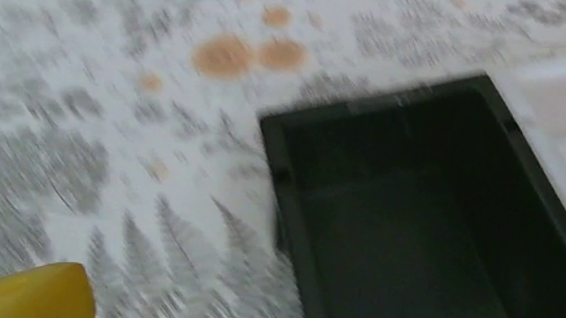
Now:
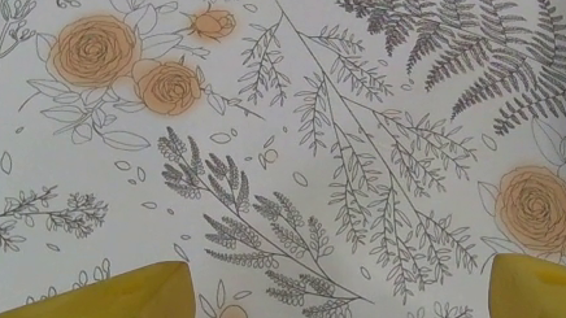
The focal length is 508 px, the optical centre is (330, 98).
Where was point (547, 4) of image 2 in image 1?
[234, 221]
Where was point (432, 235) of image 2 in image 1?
out of view
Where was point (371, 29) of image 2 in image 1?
out of view
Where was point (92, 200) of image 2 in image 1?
out of view
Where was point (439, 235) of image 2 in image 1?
out of view
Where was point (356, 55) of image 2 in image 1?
out of view
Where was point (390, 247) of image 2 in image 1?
out of view
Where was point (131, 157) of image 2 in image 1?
out of view
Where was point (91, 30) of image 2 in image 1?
out of view
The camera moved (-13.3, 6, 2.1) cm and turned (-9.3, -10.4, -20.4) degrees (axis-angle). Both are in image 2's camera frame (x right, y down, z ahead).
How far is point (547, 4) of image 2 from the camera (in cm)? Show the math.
Same point in image 1: (234, 221)
Lens distortion: small
Without the rotation = (234, 221) rotated by (9.3, 10.4, 20.4) degrees = (306, 113)
Shift in x = 306 − 547 = -241 px
Pixels from centre = 306 − 330 = -24 px
Depth = (focal length × move right − pixels from centre × move ahead) / shift = (508 × (-13.3) − (-24) × 2.1) / (-241) = (-6756.4 − (-50.4)) / (-241) = -6706 / (-241) = 27.8 cm
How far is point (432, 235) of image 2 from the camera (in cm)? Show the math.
Same point in image 1: out of view, so can't triangulate
Depth by eye ≈ 21.5 cm
